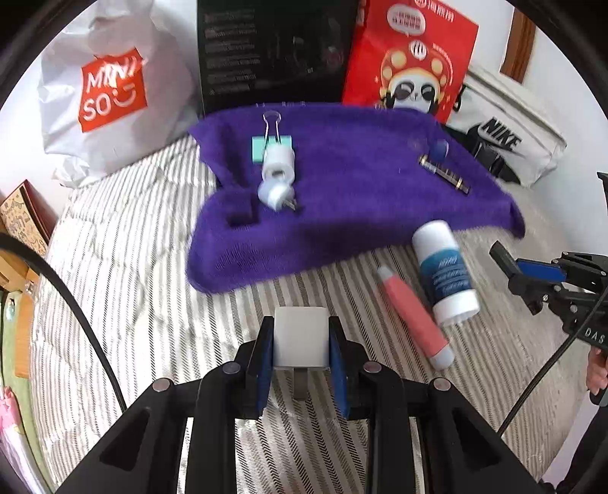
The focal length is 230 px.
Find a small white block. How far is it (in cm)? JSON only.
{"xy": [300, 328], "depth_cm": 10.2}
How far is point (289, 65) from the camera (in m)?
0.230
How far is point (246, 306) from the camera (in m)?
0.152
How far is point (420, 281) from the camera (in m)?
0.171
